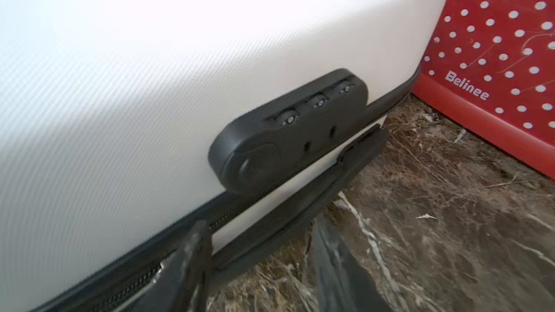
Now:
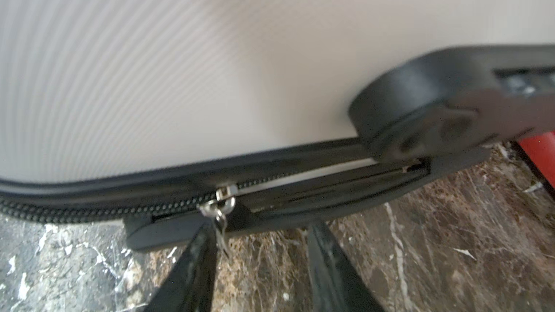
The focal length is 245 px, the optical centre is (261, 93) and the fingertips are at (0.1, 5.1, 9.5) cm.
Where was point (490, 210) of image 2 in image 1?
[433, 171]
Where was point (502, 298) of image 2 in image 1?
[467, 241]
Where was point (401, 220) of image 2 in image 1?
[366, 214]
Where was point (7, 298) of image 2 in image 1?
out of view
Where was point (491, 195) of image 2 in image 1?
[430, 157]
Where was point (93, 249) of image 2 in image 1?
out of view
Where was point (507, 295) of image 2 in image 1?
[470, 235]
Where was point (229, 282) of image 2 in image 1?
out of view
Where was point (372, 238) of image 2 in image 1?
[348, 242]
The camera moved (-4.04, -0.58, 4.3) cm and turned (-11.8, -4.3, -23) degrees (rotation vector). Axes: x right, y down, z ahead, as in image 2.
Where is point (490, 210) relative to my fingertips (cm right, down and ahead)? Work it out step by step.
Same point in image 1: (433, 171)
Lens distortion: small
Corrected for the turn = (433, 171) rotated by (11.8, 4.3, 23) degrees = (414, 184)
Shift in x = 414 - 490 = -76 px
Pixels from centre = 414 - 261 = 153 px
Depth = (focal length * move right - pixels from centre * move ahead) / shift = (245 * (-4.04) - 153 * 4.3) / (-76) = (-989.8 - 657.9) / (-76) = -1647.7 / (-76) = 21.7 cm
Right of the camera: about 20.3 cm
Down from the camera: about 9.7 cm
From the fingertips = (right, down, depth) - fingertips = (20.3, 9.7, 21.7) - (0.1, 5.1, 9.5) = (20.2, 4.6, 12.2) cm
Between the fingers? no
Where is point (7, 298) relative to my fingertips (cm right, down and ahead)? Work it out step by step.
Same point in image 1: out of view, so can't triangulate
Estimated depth: about 14.4 cm
Right of the camera: about -15.0 cm
Down from the camera: about 11.3 cm
From the fingertips = (right, down, depth) - fingertips = (-15.0, 11.3, 14.4) - (0.1, 5.1, 9.5) = (-15.1, 6.2, 4.9) cm
Between the fingers? no
